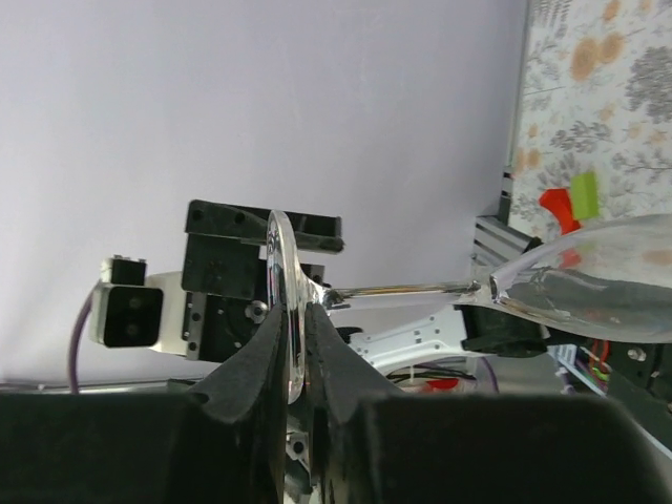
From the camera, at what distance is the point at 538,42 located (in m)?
0.625

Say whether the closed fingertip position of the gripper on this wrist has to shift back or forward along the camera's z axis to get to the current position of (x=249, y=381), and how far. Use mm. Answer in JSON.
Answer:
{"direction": "back", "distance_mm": 67}

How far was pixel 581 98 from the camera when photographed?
547 mm

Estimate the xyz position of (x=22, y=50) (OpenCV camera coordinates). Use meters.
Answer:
(-0.465, -0.299, 0.635)

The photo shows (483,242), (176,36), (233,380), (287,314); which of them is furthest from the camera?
(483,242)

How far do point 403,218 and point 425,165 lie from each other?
0.098m

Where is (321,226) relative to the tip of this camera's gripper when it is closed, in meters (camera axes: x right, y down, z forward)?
(0.003, -0.036, 0.143)

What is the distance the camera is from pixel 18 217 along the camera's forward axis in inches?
27.80

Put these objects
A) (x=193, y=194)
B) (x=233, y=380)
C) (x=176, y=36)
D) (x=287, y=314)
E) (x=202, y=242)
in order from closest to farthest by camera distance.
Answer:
(x=233, y=380)
(x=287, y=314)
(x=202, y=242)
(x=176, y=36)
(x=193, y=194)

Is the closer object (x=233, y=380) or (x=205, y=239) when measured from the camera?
(x=233, y=380)

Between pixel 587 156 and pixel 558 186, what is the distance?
0.196 feet

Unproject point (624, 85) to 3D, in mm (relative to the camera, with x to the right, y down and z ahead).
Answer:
(292, -169, 484)

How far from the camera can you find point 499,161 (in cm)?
79.9

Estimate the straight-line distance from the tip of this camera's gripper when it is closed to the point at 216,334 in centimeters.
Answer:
16.6

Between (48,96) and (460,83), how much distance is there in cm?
64.5

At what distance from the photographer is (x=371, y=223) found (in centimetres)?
80.1

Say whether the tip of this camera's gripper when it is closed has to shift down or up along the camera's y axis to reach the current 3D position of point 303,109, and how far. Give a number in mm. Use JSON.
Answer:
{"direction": "up", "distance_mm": 246}

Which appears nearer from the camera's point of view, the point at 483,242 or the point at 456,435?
the point at 456,435

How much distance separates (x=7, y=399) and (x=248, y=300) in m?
0.264

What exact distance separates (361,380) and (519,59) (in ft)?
2.613

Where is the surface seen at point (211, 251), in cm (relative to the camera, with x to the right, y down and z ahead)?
(-8.0, 0.0, 28.4)

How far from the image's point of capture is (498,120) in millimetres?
777

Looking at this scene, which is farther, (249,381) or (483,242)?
(483,242)

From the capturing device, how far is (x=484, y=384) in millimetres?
749

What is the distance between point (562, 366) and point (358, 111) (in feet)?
1.549

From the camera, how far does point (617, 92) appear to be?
1.616 feet

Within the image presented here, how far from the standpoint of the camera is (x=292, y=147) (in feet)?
2.428
